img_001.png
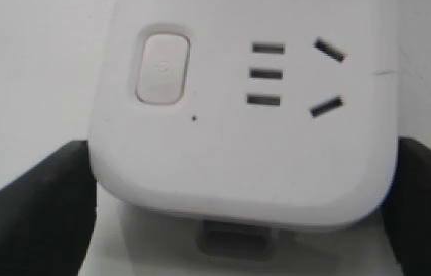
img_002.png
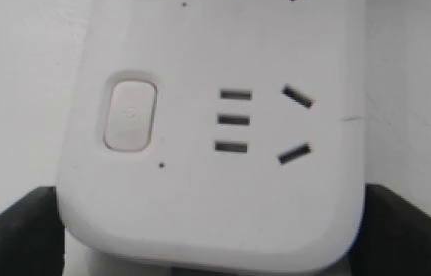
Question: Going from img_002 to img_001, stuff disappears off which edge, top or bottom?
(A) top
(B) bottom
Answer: (A)

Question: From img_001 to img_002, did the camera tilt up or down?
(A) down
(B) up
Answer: (B)

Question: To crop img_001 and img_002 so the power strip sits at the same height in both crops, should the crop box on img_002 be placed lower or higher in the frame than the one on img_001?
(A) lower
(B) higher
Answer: (A)

